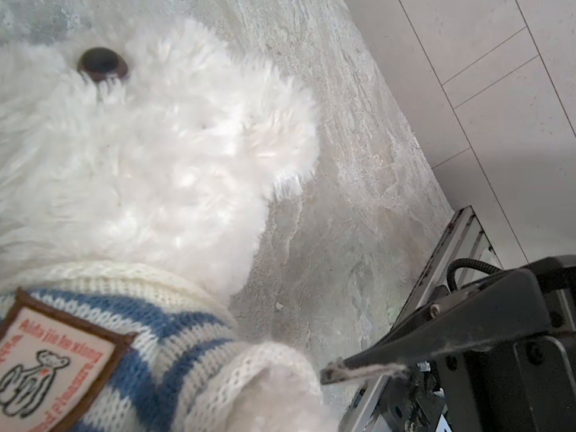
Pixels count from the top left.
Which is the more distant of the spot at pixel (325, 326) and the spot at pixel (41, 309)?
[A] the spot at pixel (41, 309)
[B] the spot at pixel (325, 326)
B
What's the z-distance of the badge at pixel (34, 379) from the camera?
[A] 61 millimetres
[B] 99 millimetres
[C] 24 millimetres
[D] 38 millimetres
B
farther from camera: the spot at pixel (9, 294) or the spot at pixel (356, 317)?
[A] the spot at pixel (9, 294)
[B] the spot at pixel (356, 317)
B
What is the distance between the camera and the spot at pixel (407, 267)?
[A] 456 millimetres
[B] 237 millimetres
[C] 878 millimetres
A
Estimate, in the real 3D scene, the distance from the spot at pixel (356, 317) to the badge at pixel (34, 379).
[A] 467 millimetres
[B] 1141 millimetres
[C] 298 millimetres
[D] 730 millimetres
C
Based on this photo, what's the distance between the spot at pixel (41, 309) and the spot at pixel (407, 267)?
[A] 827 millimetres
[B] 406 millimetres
B
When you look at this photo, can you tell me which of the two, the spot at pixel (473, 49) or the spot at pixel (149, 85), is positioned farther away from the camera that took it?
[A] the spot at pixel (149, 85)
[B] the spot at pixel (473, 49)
B
